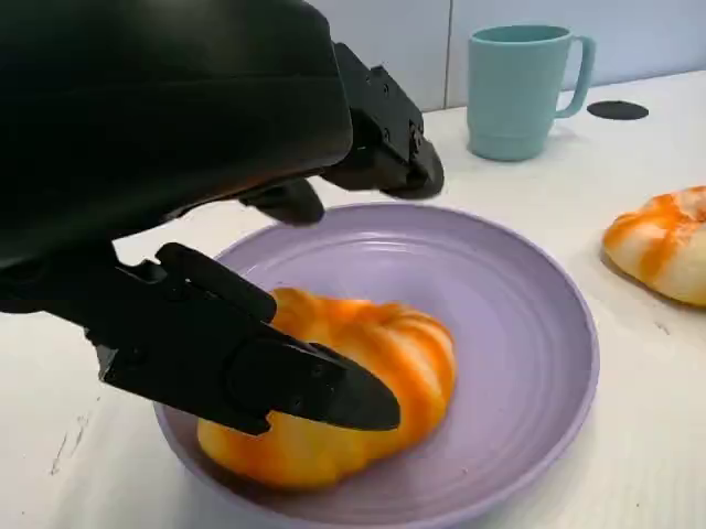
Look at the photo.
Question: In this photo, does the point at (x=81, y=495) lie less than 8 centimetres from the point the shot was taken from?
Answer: No

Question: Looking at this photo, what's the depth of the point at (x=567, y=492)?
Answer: 14.7 centimetres

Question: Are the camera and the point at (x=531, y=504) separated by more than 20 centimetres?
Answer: No

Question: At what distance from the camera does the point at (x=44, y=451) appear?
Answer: 17.5 centimetres

